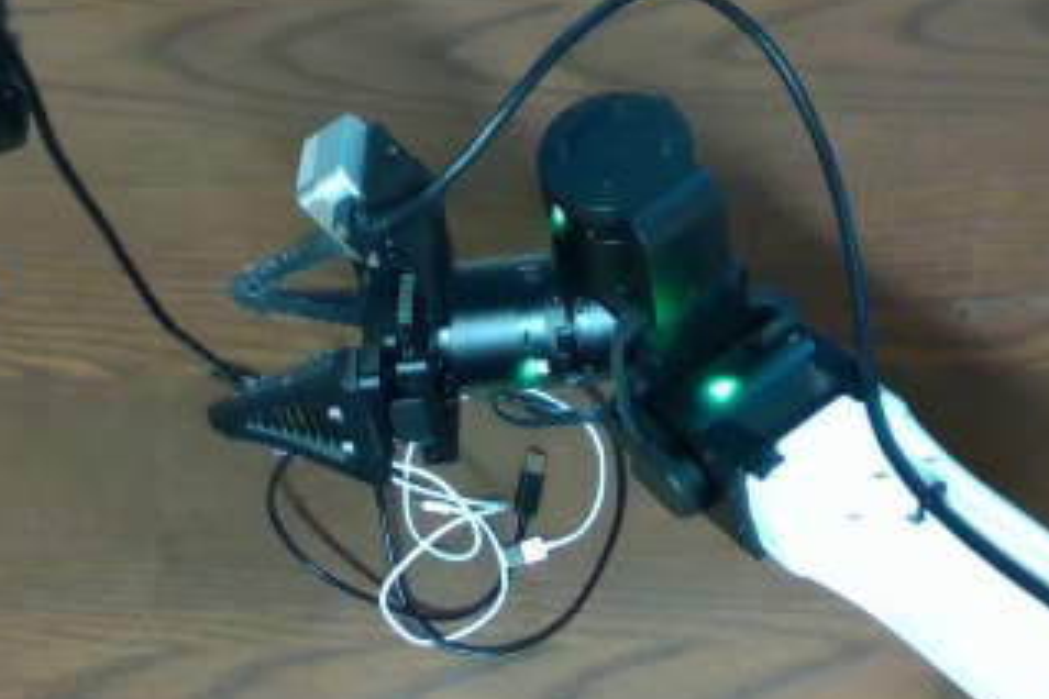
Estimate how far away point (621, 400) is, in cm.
59.0
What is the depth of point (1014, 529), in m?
0.499
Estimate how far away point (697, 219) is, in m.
0.536
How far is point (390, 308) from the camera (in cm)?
61.1
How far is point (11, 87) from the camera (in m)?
0.368
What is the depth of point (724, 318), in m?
0.594
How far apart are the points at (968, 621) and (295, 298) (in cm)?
33.6
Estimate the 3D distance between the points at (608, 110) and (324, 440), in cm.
18.2
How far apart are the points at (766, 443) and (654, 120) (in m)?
0.126
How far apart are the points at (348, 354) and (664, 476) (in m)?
0.133
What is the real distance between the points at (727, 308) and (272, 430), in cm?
19.4
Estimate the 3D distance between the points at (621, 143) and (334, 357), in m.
0.141
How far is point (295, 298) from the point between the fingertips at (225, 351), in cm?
4.6
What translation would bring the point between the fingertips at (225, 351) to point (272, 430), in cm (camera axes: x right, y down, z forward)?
2.3, 3.5, -2.7
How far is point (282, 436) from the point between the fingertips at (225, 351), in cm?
5.4
